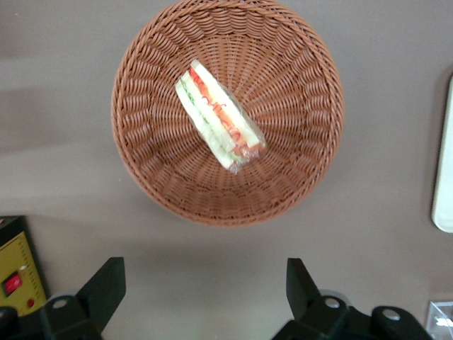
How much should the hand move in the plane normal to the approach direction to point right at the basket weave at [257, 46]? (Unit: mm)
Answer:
It's 51 millimeters to the right and 183 millimeters up.
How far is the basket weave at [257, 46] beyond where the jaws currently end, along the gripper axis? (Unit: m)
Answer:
Estimated 0.224 meters.
